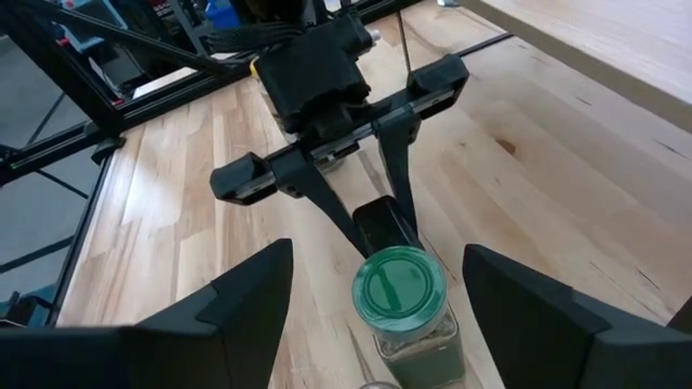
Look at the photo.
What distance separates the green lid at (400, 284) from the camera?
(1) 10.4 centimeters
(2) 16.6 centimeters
(2) 16.6 centimeters
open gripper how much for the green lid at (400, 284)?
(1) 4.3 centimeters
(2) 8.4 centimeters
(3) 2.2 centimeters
(1) 4.3 centimeters
